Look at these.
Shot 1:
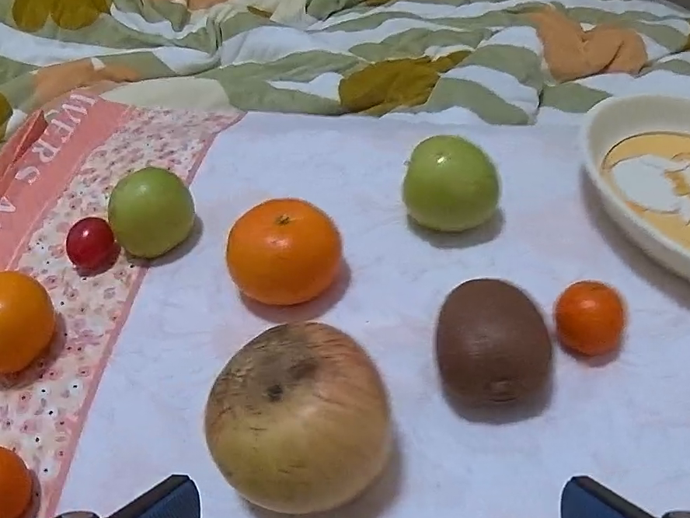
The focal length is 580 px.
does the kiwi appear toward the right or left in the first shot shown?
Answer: Right
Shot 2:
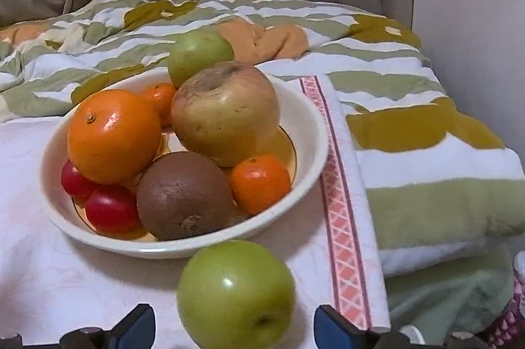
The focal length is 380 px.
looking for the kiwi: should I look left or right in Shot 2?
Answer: Left
